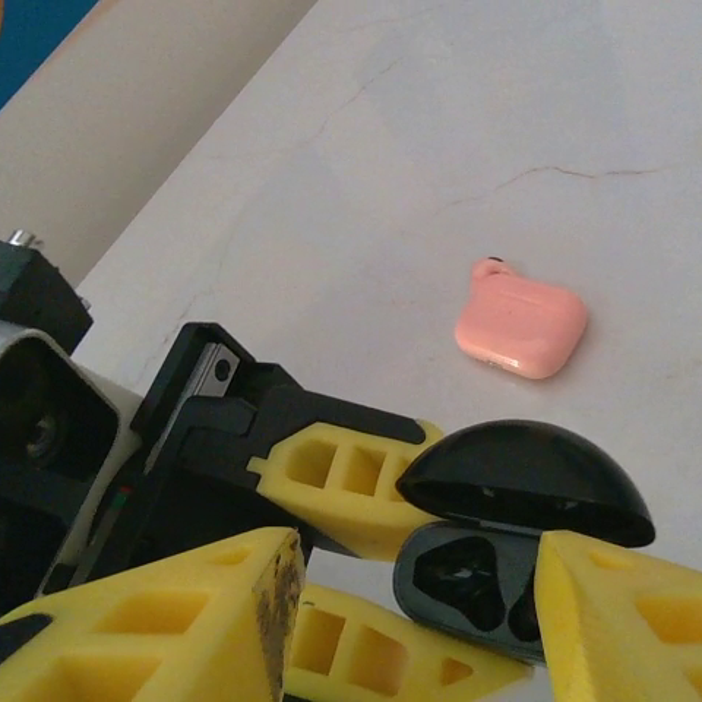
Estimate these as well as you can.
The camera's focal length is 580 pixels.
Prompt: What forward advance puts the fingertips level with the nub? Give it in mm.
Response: 215

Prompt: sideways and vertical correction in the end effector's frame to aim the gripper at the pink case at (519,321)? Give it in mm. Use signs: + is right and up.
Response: (46, -33)

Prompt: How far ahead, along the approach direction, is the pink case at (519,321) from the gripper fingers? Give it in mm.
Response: 171

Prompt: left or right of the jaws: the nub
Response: right

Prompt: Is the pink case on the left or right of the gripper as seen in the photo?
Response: right

